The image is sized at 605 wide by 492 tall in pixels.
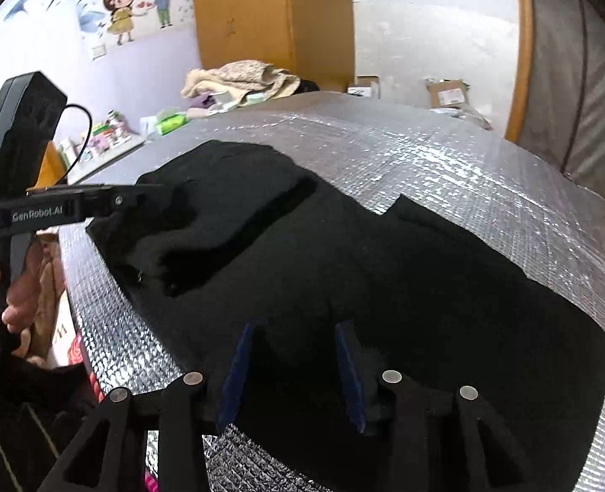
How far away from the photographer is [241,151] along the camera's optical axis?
9.26 inches

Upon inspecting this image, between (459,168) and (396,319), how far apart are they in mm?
252

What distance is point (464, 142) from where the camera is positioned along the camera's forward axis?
0.36 m

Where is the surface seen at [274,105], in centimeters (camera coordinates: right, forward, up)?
(-6.3, 53.7, 32.7)

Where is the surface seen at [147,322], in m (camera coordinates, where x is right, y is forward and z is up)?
(-0.098, 0.138, -0.047)

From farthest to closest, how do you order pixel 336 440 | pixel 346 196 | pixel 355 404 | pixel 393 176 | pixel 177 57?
pixel 177 57
pixel 393 176
pixel 346 196
pixel 336 440
pixel 355 404

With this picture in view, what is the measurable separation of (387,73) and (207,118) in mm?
1245

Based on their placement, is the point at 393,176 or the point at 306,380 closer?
the point at 306,380

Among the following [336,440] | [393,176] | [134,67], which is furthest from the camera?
[134,67]

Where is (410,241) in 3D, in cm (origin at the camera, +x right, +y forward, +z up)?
(7.3, 16.5, 0.4)

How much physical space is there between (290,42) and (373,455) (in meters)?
1.33

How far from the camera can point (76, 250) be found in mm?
201

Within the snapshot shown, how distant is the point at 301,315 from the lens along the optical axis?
13.0cm

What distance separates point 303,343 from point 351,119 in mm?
405

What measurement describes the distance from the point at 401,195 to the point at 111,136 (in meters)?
1.38

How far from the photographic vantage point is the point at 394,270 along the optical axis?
148 mm

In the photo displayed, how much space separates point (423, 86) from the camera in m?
1.14

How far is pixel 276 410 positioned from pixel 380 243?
11.6 cm

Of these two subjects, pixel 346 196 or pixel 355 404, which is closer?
pixel 355 404

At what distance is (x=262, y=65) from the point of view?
81.3cm

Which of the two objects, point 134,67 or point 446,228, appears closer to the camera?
point 446,228

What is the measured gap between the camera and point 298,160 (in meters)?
0.29

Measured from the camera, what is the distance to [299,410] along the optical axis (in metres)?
0.10
